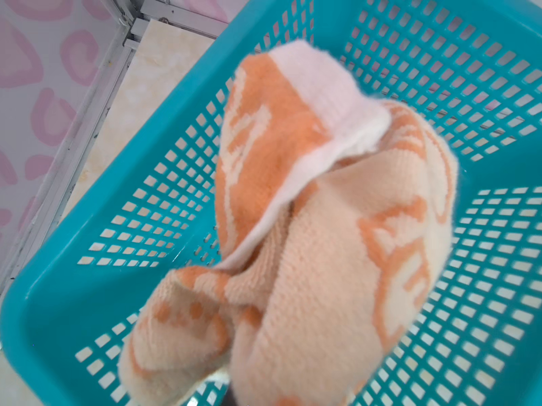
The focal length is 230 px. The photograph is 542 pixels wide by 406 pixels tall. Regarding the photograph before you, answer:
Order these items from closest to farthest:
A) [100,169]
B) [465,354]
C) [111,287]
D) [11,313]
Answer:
1. [11,313]
2. [465,354]
3. [111,287]
4. [100,169]

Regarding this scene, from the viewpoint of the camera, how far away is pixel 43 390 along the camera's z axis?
0.122 m

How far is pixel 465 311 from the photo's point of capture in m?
0.165

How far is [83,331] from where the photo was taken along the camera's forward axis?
0.149m

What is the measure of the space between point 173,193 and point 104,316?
98mm

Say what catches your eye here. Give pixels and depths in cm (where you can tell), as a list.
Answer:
- blue basket [56, 281]: 13.9 cm
- towel [320, 228]

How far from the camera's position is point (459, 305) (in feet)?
0.560

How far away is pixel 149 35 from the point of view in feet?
0.866

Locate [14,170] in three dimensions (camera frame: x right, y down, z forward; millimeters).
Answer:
(-294, -35, 257)

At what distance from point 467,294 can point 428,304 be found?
2.9 centimetres

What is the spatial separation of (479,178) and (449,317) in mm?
131

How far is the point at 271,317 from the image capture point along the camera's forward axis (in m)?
0.059

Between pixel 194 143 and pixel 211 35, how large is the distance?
194 mm

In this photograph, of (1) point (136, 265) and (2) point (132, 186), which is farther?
(1) point (136, 265)

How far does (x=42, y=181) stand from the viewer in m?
0.290

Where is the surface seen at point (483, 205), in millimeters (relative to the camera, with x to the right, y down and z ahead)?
(190, 2, 204)

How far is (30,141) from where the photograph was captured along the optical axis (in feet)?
0.861
